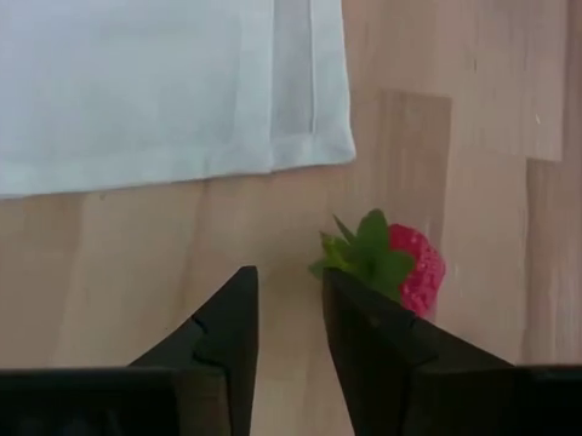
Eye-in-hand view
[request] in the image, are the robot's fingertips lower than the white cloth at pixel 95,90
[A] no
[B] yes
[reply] [B]
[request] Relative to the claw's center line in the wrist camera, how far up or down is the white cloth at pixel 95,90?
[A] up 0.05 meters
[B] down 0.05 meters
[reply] [A]
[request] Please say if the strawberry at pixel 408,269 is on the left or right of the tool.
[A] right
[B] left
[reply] [A]
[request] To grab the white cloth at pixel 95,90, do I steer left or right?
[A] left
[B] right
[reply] [A]
